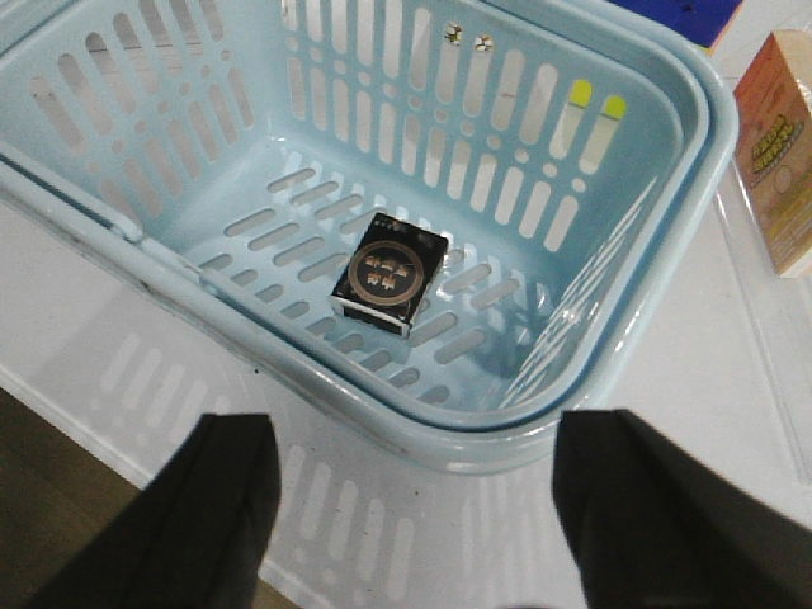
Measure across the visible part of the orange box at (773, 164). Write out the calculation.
Physical size ≈ 16.2 cm
Opposite edges: (773, 32), (773, 261)
Size in the image = 261 - 32 = 229 px
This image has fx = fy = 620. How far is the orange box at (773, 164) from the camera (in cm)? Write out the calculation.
Distance = focal length · physical size / size in the image = 620 · 16.2 / 229 = 43.9 cm
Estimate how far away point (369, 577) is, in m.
0.348
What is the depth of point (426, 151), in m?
0.418
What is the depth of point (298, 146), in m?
0.480
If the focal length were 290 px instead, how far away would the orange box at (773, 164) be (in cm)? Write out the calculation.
Distance = focal length · physical size / size in the image = 290 · 16.2 / 229 = 20.5 cm
